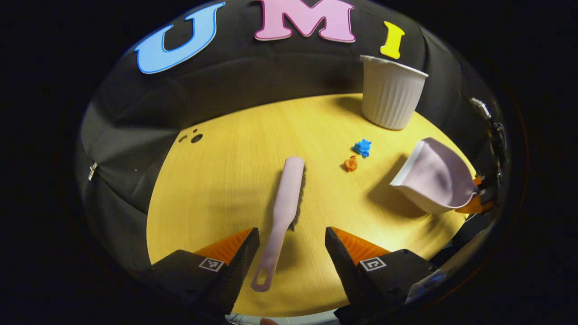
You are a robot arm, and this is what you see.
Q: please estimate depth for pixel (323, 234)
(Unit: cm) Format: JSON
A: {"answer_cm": 20.0}
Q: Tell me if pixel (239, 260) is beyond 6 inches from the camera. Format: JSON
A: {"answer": false}
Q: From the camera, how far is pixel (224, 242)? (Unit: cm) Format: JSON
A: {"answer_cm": 10.3}
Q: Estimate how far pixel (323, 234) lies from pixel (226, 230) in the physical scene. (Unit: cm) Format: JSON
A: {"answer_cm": 16.9}
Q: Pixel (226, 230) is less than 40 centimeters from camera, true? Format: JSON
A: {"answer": true}
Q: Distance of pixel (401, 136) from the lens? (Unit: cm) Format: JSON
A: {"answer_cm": 31.8}
